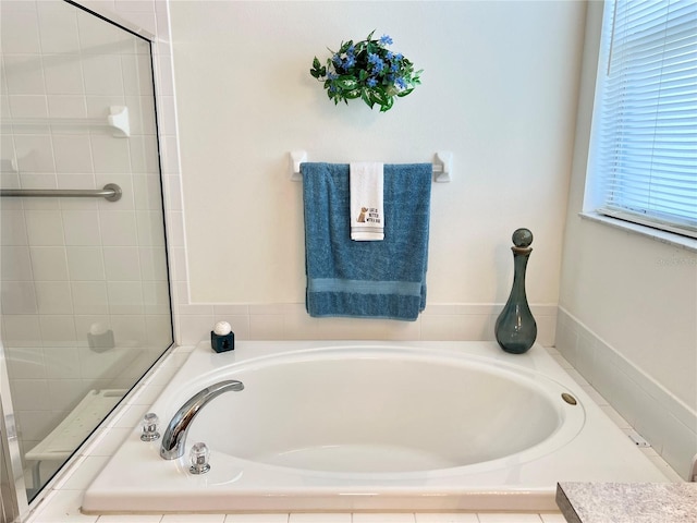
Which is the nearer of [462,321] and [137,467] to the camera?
[137,467]

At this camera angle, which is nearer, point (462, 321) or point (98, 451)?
point (98, 451)

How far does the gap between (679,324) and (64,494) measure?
5.02ft

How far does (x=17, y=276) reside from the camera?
1.61 metres

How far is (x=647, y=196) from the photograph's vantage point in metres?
1.53

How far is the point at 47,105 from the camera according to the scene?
1.58m

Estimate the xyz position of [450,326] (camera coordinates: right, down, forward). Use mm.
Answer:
(404, 257, 2100)

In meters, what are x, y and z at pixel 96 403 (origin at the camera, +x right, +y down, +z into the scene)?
(-0.77, 0.43, 1.62)

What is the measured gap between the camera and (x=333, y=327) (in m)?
2.10

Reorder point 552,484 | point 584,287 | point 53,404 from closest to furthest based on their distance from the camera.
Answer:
point 552,484
point 53,404
point 584,287

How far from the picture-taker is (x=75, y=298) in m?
1.78

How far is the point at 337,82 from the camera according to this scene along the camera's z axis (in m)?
1.78

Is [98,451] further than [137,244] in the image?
No

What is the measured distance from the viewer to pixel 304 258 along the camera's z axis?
6.68 feet

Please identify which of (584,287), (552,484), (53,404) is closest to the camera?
(552,484)

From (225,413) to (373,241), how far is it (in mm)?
791

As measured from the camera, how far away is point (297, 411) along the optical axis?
1.95 m

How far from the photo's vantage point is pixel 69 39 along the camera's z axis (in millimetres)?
1579

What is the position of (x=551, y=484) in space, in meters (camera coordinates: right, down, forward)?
(0.46, 0.51, 1.21)

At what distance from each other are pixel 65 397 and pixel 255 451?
641 mm

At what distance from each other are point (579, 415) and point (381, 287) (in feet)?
2.62

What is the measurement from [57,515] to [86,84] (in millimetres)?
1257

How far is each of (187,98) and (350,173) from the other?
25.5 inches
